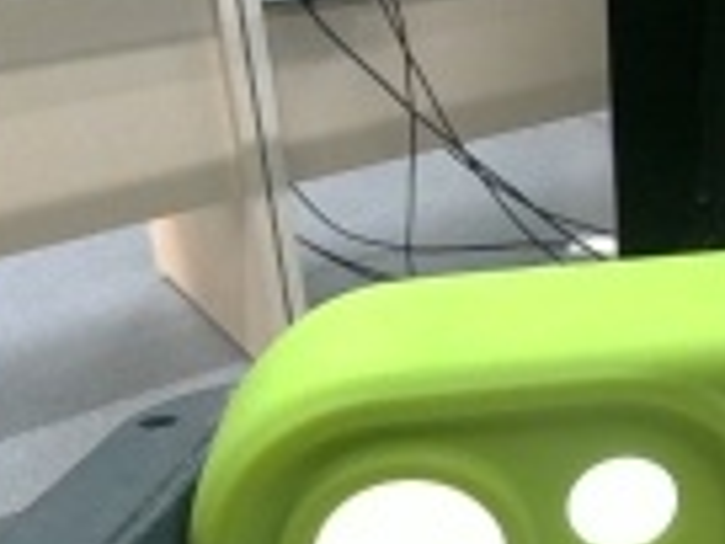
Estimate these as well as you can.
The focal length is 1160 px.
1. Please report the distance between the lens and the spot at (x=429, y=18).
1.75 m
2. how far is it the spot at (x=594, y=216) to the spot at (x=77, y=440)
1.02 m
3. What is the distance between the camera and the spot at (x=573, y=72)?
1.88 m
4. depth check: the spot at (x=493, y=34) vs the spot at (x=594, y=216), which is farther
the spot at (x=594, y=216)
